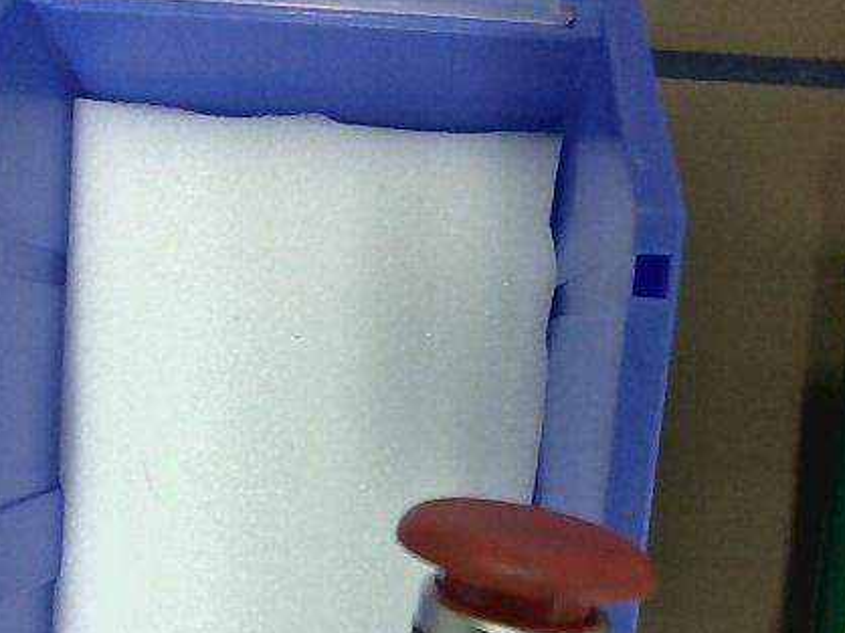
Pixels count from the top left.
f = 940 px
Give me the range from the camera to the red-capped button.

about 0.150 m

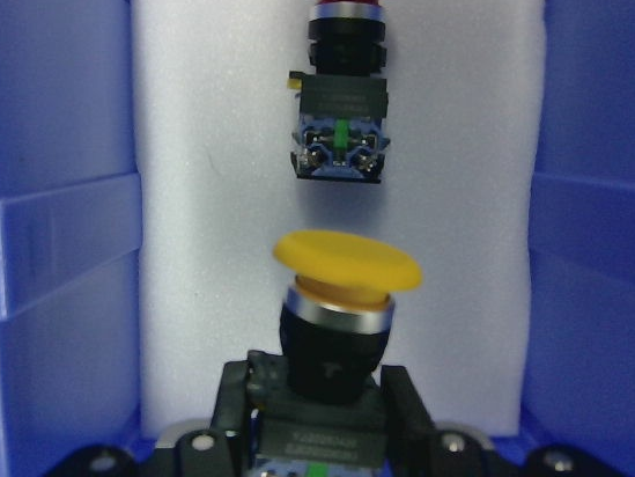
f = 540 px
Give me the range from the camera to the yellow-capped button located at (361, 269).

about 0.138 m

